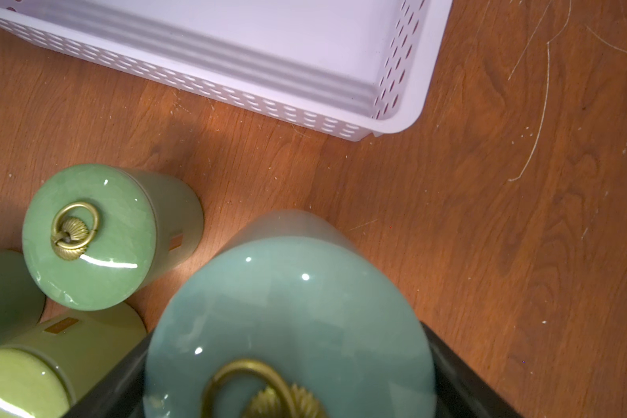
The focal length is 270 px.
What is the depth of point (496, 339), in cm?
22.0
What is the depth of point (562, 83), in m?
0.220
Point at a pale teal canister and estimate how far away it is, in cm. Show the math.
Pixel: (288, 312)
Endpoints: (160, 320), (418, 320)
Span in pixels = 418 - 160 = 258 px
Actual span ≈ 6.8 cm
Depth = focal length × actual span / span in pixels = 270 × 6.8 / 258 = 7.1 cm
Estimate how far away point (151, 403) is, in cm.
6.8
